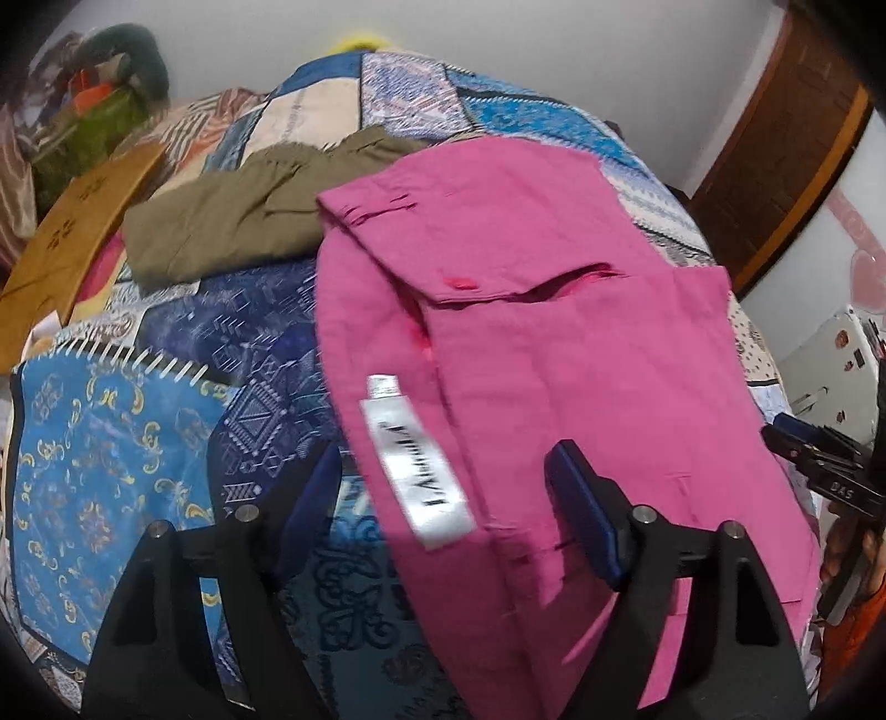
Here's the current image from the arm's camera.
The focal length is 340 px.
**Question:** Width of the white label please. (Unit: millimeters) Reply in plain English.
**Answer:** Something like 20 mm.

